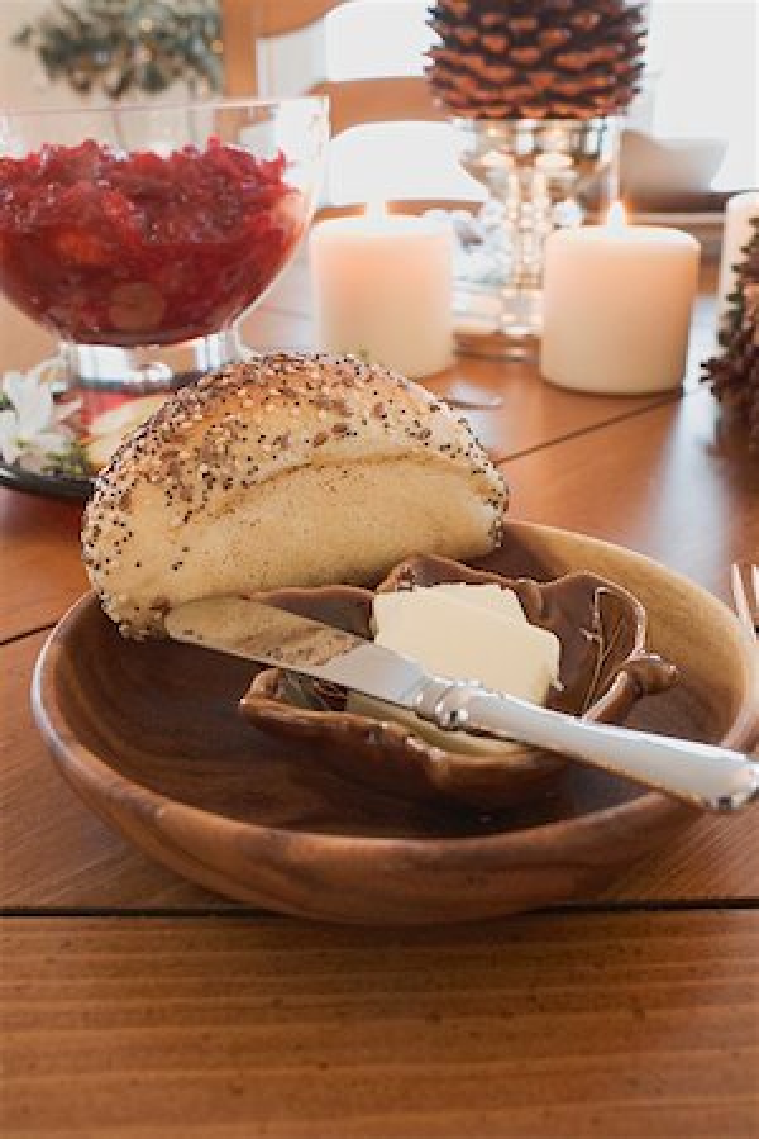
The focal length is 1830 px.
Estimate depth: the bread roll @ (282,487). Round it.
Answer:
Approx. 50 centimeters.
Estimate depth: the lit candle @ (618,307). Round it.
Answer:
Approx. 79 centimeters.
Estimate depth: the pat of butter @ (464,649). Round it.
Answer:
Approx. 44 centimeters.
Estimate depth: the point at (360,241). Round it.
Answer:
Approx. 81 centimeters.
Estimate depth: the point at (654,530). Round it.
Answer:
Approx. 62 centimeters.
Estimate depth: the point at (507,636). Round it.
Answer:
Approx. 44 centimeters.
